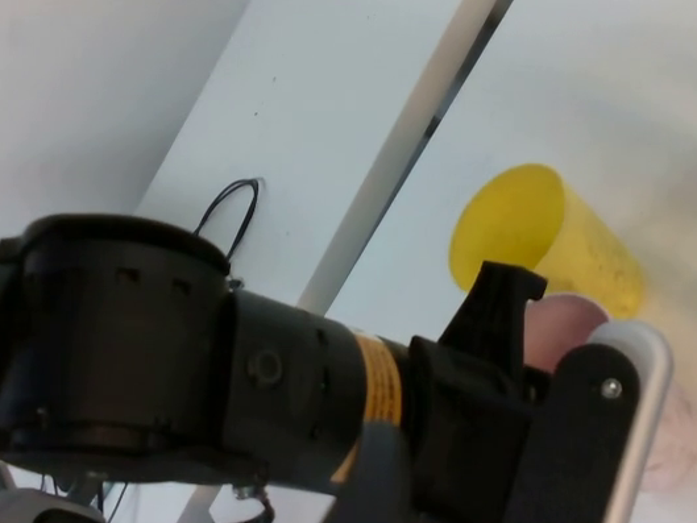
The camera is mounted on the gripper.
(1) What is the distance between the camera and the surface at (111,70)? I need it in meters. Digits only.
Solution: 1.35
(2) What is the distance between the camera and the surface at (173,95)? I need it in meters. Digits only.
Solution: 1.41
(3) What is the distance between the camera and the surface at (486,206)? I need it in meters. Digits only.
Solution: 0.44
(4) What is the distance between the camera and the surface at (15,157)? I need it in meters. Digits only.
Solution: 1.32
